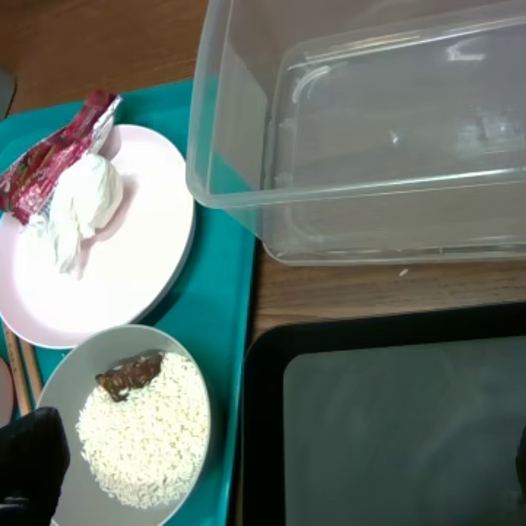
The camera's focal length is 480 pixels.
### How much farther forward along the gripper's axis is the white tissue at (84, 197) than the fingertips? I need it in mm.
267 mm.

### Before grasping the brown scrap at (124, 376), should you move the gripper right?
No.

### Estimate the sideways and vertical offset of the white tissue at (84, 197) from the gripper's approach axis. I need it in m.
Left: 0.15 m / down: 0.03 m.

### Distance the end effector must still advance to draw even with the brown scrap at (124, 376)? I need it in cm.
17 cm.

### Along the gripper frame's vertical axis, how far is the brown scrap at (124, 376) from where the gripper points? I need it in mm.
Down: 119 mm.

